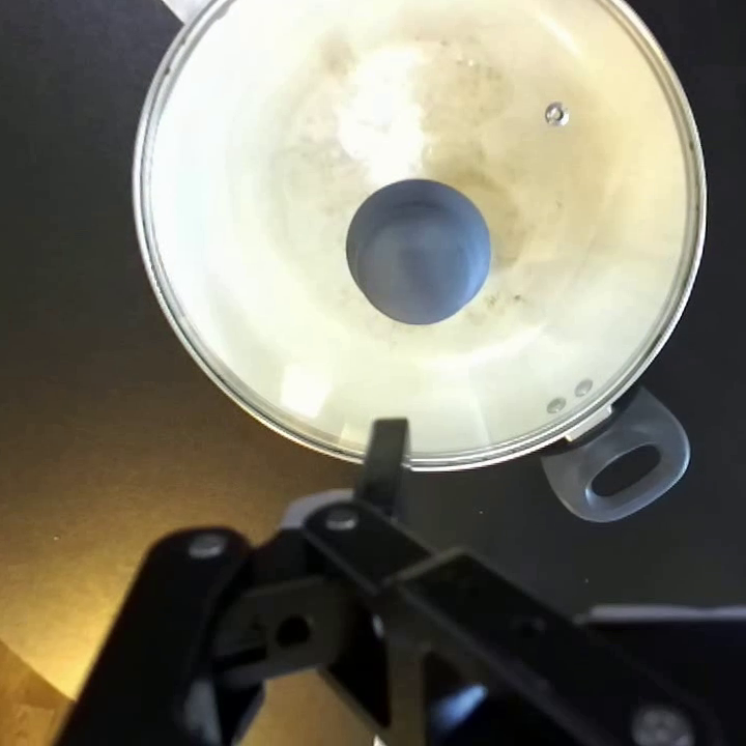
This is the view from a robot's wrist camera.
Operator: I'm curious, is the pan handle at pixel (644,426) narrower than 0.02 m? (Y/N)
Robot: N.
Operator: In relation to the pan handle, is the lid right or left in the image?
Robot: left
Operator: On screen, is the lid positioned down or up compared with the pan handle?
Robot: up
